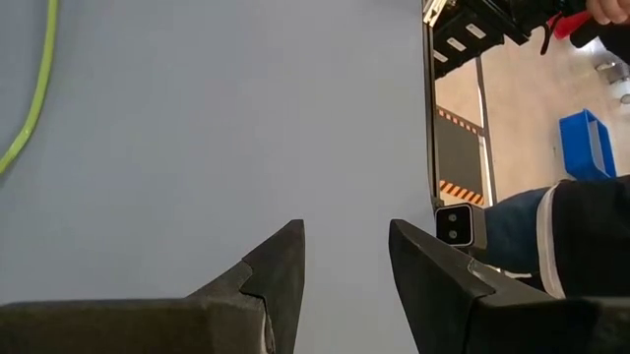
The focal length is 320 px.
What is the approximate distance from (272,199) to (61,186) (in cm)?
14.4

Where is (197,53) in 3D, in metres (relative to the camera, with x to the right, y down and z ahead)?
(-0.101, -0.106, 0.266)

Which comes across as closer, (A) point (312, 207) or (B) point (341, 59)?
(A) point (312, 207)

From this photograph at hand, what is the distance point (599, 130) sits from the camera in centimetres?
283.2

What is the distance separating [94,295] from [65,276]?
0.064 ft

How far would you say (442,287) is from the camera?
69 mm

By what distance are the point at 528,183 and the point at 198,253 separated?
259.7 centimetres

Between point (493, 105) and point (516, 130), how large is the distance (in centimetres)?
29.4

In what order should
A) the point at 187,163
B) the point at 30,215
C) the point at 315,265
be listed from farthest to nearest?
the point at 315,265 > the point at 187,163 > the point at 30,215

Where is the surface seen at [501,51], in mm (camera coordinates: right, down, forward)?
(1499, -1052, 2582)

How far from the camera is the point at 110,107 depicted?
0.732 feet

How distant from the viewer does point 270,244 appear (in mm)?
85

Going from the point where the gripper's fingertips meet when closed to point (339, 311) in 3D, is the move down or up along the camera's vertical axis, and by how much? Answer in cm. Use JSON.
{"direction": "down", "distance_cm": 9.7}

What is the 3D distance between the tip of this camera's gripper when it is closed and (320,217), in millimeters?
186

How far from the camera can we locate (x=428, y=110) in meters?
0.418

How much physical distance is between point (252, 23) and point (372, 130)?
0.164 meters

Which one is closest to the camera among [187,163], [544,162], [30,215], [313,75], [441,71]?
[30,215]

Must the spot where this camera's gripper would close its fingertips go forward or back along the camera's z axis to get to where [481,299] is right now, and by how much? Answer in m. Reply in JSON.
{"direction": "back", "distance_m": 0.052}

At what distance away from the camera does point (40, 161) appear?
196 millimetres

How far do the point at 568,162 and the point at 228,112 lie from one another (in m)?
3.257

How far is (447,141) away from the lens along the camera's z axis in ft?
6.113

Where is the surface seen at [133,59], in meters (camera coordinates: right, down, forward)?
(-0.139, -0.091, 0.238)

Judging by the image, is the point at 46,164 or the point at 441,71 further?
the point at 441,71

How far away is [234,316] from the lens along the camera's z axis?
44 mm

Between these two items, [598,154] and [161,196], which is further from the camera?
[598,154]

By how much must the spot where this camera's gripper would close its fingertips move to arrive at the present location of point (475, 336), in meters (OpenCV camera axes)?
(0.019, 0.010, -0.052)

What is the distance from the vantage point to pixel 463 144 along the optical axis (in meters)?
1.945
